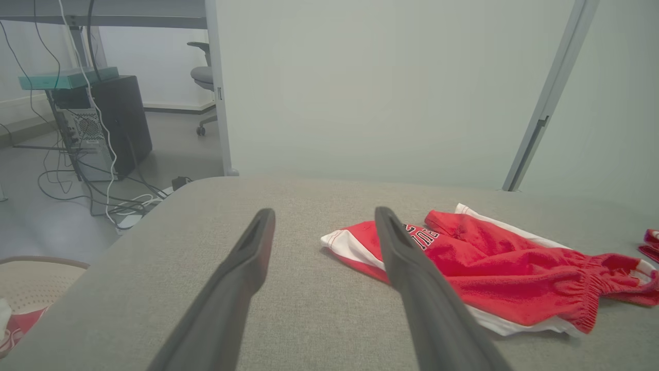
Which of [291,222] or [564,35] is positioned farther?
[564,35]

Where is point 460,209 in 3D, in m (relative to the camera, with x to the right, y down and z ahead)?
(0.212, 0.017, 0.405)

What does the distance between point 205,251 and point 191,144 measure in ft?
6.165

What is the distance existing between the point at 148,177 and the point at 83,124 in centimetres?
37.9

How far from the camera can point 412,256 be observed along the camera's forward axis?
0.254ft

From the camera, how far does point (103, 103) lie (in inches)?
43.90

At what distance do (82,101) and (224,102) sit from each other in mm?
804

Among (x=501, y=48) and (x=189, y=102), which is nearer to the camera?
(x=501, y=48)

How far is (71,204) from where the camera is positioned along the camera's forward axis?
3.544 ft

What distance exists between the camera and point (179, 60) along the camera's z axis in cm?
246.8

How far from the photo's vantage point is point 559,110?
2.492ft

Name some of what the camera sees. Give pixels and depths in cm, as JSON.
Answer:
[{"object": "shorts", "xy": [495, 267], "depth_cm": 27.2}]

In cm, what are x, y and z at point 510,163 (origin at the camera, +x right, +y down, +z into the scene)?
(62.1, -12.1, 84.8)

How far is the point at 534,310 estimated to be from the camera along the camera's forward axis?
0.237 m

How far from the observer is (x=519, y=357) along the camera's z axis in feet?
0.759

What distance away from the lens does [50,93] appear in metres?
1.000

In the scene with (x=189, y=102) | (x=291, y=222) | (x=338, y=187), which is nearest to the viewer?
(x=291, y=222)

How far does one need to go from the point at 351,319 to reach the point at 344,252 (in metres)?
0.080
